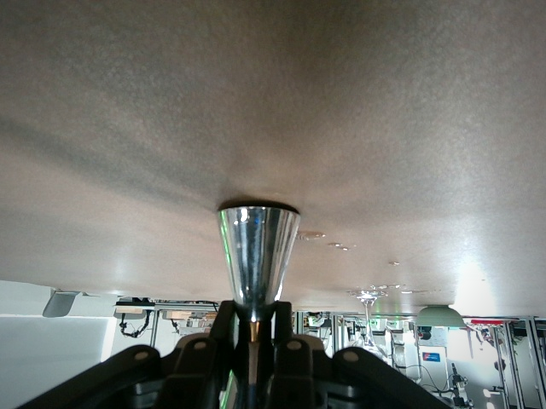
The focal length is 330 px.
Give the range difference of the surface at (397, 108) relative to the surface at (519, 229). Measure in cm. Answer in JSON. {"answer_cm": -9.3}
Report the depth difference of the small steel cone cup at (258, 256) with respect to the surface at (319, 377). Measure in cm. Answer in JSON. {"answer_cm": 3.5}
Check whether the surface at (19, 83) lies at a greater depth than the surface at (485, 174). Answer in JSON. {"answer": false}
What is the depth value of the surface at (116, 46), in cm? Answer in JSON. {"answer_cm": 6.2}
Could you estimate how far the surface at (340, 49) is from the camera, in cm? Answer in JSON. {"answer_cm": 6.2}
